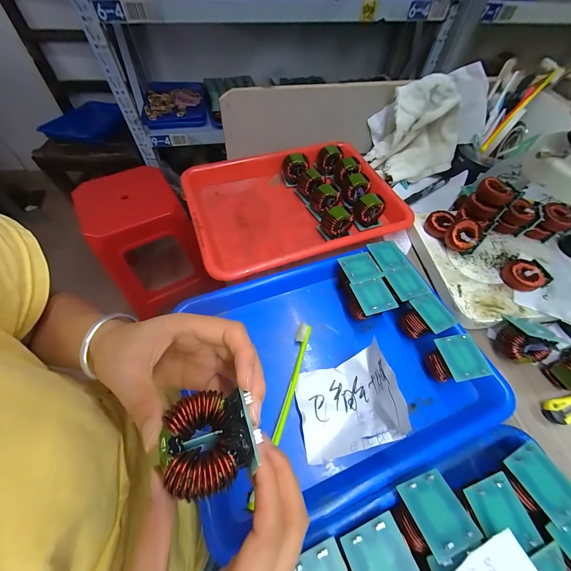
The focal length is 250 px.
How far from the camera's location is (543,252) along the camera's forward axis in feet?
1.267

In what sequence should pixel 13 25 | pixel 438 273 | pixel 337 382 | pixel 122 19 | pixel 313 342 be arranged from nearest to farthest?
pixel 337 382, pixel 313 342, pixel 438 273, pixel 122 19, pixel 13 25

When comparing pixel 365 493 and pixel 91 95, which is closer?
pixel 365 493

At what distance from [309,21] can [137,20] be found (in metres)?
0.544

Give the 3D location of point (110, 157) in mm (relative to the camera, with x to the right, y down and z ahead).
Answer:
(-773, -565, 1113)

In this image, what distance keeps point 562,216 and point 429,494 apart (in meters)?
0.434

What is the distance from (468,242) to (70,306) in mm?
507

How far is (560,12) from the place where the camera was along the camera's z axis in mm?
890

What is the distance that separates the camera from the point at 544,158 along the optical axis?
0.233 meters

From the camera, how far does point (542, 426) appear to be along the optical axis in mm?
292

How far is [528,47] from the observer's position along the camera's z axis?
3.304ft

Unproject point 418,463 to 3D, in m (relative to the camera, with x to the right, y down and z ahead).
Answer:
(0.125, 0.167, 0.236)

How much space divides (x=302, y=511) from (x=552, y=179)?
34.7cm

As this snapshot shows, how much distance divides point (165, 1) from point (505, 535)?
1.327 meters

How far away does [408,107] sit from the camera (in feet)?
1.470

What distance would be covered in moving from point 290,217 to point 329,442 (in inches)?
13.64

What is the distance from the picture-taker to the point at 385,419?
0.239m

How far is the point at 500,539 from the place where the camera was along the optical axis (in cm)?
18.2

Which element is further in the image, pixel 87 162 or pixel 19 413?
pixel 87 162

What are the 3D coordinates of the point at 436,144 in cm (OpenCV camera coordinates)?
(30.5, -28.4, 50.6)

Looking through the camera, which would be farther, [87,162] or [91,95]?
[91,95]

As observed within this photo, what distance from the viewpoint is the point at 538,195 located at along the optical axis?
0.495 m

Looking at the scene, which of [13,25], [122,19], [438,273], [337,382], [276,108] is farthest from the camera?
[13,25]
